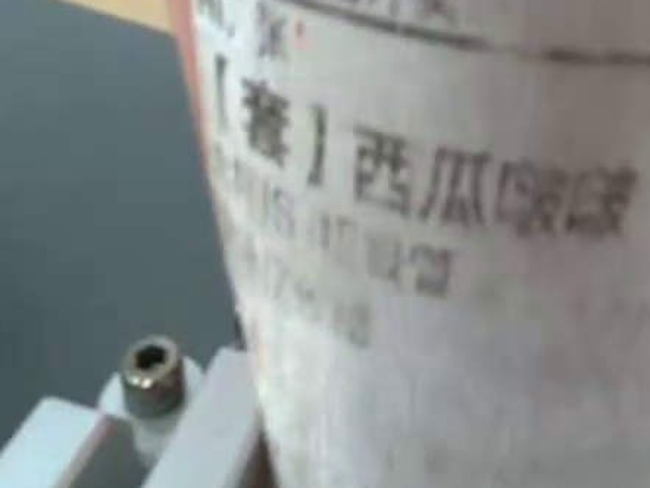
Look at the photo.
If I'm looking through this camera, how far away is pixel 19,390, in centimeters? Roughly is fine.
21
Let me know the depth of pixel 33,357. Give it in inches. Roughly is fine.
9
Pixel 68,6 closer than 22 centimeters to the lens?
Nope.
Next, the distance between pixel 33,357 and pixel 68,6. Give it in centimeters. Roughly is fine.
21
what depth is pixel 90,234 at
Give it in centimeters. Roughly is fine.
26
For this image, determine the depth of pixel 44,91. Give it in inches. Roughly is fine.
13
